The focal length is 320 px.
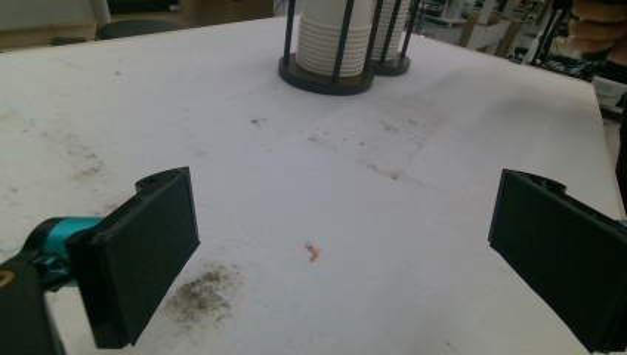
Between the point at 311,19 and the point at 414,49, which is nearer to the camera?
the point at 311,19

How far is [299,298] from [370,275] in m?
0.037

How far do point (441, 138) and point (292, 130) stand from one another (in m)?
0.133

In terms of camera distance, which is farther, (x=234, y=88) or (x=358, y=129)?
(x=234, y=88)

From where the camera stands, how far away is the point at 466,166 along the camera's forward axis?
25.1 cm

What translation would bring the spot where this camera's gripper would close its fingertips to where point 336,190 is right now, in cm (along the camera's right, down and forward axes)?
(0.5, 0.1, 9.2)

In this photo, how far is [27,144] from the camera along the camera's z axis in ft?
0.666

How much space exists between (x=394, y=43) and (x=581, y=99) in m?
0.278

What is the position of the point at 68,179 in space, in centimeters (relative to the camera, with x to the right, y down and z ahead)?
(-14.0, 0.1, 18.2)

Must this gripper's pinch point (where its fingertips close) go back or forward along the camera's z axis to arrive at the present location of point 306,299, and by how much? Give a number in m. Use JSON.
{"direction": "forward", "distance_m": 0.028}

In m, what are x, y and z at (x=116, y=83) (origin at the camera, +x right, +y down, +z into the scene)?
(-0.180, -0.085, 0.290)

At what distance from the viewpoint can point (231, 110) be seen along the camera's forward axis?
0.275m

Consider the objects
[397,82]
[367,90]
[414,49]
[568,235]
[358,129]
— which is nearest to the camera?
[568,235]

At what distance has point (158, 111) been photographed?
258mm

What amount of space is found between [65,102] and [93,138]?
65 millimetres

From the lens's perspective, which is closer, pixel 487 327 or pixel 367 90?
pixel 487 327

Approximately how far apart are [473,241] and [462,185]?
5.6 centimetres

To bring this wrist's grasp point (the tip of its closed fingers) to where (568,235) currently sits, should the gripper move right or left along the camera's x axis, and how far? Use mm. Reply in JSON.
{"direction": "right", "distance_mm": 49}

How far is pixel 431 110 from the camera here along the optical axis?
1.092 ft

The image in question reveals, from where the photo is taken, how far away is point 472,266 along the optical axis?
16.8 centimetres

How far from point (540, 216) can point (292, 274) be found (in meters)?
0.103

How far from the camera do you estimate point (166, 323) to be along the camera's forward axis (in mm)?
125

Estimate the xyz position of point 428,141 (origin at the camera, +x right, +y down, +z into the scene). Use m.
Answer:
(0.099, -0.031, 0.277)

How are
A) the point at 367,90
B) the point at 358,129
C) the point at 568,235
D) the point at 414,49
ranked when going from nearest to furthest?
the point at 568,235, the point at 358,129, the point at 367,90, the point at 414,49

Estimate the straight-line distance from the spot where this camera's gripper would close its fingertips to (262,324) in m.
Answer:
0.062

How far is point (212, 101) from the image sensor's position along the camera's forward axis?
28.4 centimetres

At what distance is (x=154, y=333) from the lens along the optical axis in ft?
0.397
